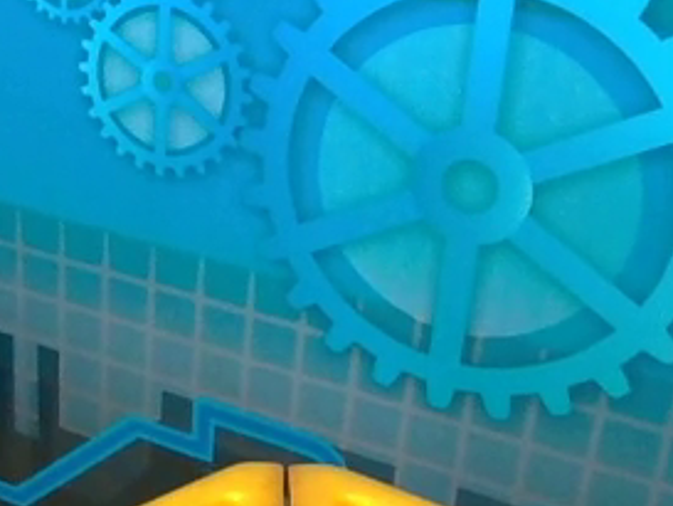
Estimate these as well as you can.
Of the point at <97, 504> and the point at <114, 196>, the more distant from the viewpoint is the point at <97, 504>.
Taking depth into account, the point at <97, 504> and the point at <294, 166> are 337 mm apart.
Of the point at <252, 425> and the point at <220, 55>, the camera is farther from the point at <252, 425>.
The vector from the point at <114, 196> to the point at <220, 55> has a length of 133 mm.
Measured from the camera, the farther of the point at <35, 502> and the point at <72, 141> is the point at <35, 502>.
